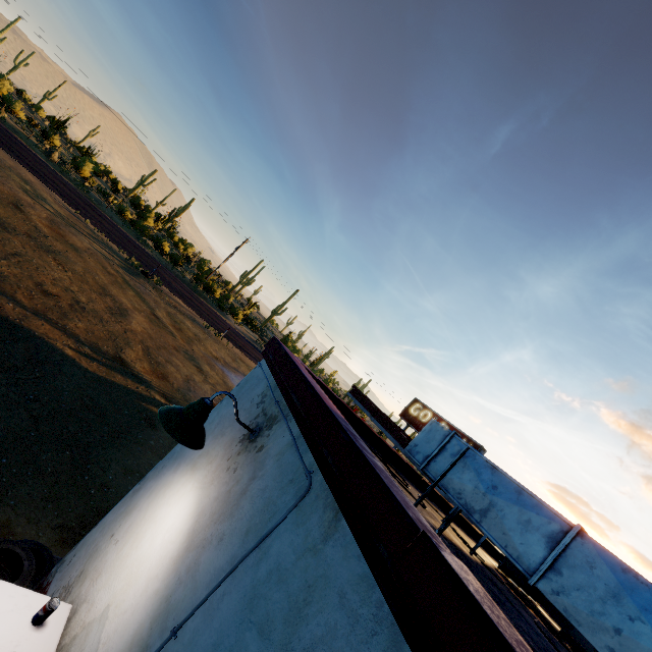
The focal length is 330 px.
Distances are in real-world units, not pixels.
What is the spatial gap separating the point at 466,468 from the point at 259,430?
1670mm

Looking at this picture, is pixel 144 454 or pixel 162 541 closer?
pixel 162 541

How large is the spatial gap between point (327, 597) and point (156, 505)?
237cm

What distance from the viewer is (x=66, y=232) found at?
1678cm

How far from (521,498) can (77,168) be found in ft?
159

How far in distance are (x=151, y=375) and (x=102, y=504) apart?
20.6ft

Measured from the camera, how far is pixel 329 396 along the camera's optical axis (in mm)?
4066

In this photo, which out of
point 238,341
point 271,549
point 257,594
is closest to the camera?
point 257,594

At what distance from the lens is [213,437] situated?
130 inches

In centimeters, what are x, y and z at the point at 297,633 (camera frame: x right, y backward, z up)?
(-12, -139, -131)

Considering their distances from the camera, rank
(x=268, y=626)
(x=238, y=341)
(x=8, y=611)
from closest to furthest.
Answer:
(x=268, y=626) < (x=8, y=611) < (x=238, y=341)

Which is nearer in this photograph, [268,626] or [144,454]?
[268,626]

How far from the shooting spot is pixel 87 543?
352 cm

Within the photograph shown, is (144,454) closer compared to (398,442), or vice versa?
(144,454)

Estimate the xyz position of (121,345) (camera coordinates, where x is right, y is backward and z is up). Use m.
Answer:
(-7.25, -11.57, -0.71)

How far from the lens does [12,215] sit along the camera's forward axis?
13.4 m

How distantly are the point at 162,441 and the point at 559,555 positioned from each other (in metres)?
9.36

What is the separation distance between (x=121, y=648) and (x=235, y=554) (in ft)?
3.20

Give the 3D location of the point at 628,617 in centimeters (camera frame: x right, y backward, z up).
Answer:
(138, -149, -134)

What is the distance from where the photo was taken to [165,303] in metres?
20.9

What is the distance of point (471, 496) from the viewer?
90.2 inches

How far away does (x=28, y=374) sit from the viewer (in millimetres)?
7109

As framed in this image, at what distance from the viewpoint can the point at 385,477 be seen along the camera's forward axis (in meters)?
1.71
